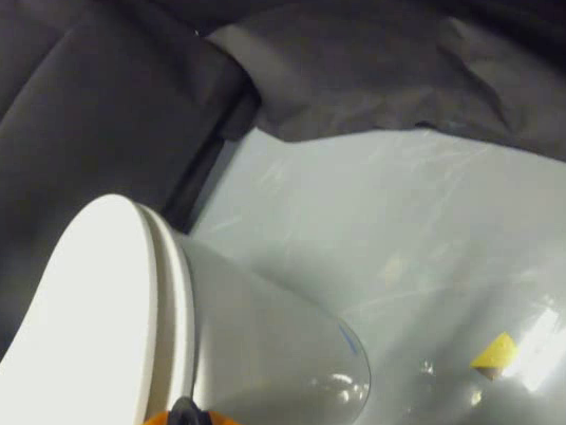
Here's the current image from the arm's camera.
Q1. What is the distance between the camera and pixel [85, 191]? Give it in centimetres.
A1. approximately 66.2 cm

Q2. Tell me how far into the scene pixel [360, 119] sits, measured from the camera. Give it in centimetres.
A2. approximately 65.1 cm

Q3. What's the distance to pixel [285, 208] from the camera position? Give it in centimetres.
A3. approximately 61.2 cm

Q4. Which is closer to the camera if you compare pixel [391, 209] and pixel [233, 75]?
A4. pixel [391, 209]

Q5. How far is pixel [442, 140] from me, looking through this camera? Give it in centimetres.
A5. approximately 49.6 cm

Q6. What distance separates pixel [163, 98] from the camera? Give it in centimetres.
A6. approximately 70.8 cm

